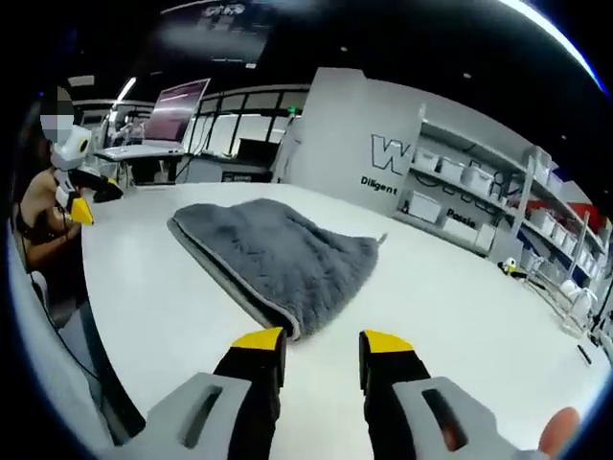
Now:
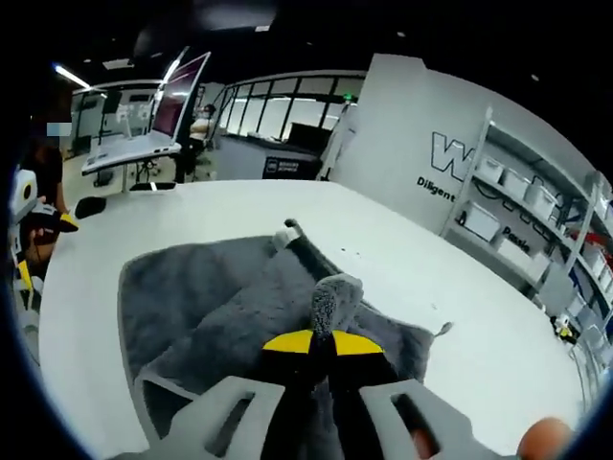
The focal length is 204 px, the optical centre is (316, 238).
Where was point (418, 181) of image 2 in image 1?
[361, 180]
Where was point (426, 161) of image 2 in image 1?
[367, 161]
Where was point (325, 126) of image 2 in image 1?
[271, 139]
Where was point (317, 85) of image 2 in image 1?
[263, 100]
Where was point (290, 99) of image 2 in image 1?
[238, 115]
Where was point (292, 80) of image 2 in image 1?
[240, 96]
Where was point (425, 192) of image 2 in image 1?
[369, 189]
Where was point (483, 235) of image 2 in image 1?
[427, 218]
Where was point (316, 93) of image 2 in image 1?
[262, 108]
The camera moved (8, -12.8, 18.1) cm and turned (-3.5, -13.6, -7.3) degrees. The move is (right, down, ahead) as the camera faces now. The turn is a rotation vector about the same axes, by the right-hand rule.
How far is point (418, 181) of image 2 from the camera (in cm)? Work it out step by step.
Match in image 1: (361, 180)
Lens distortion: too large to triangulate
Depth by eye ≈ 223.3 cm
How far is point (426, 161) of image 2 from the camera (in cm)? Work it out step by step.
Match in image 1: (367, 161)
Lens distortion: too large to triangulate
Depth by eye ≈ 210.6 cm
